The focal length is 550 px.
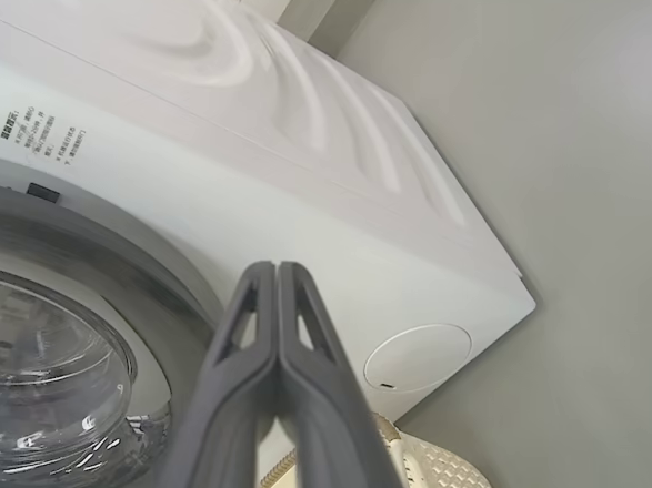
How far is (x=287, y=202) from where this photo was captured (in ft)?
1.24

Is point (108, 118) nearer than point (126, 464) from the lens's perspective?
Yes

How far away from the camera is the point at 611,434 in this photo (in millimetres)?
465

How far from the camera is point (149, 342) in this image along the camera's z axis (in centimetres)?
38.4

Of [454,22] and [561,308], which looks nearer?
[561,308]

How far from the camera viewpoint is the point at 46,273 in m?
0.32

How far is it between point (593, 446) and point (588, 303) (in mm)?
118

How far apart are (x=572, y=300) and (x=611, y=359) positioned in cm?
6.3

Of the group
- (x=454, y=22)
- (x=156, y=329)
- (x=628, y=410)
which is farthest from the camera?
(x=454, y=22)

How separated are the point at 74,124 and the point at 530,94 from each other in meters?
0.53

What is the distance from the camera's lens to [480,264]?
0.51 meters

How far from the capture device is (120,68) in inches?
13.45

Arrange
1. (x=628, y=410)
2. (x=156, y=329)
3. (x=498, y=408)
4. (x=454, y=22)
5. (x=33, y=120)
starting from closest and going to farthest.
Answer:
(x=33, y=120) → (x=156, y=329) → (x=628, y=410) → (x=498, y=408) → (x=454, y=22)

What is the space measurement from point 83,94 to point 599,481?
0.47 meters

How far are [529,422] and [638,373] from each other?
0.355ft

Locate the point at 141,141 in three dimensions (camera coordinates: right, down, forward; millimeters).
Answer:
(-116, -64, 325)

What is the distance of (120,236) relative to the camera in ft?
1.12

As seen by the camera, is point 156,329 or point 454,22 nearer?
point 156,329

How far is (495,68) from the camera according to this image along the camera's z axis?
0.71 meters

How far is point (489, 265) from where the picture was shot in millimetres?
520

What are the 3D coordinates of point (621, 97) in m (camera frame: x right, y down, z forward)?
(0.287, -0.144, 0.548)

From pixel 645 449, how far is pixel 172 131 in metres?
0.41

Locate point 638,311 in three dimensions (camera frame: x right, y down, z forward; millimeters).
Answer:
(253, 53, 476)
